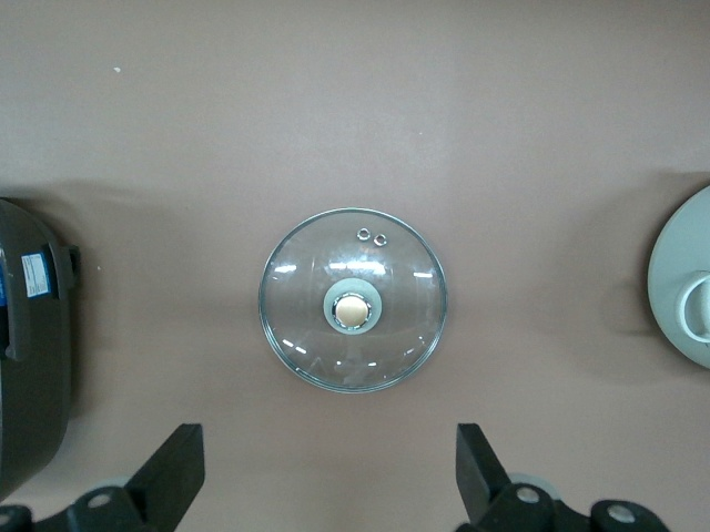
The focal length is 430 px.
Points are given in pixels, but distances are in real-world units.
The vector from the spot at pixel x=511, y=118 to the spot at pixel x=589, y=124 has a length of 0.096 m.
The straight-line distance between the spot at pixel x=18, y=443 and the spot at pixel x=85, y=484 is 0.184 m.
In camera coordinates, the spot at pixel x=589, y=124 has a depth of 0.521 m.
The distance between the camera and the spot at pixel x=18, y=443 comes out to 0.445 m.
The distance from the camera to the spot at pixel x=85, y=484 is 0.588 m.
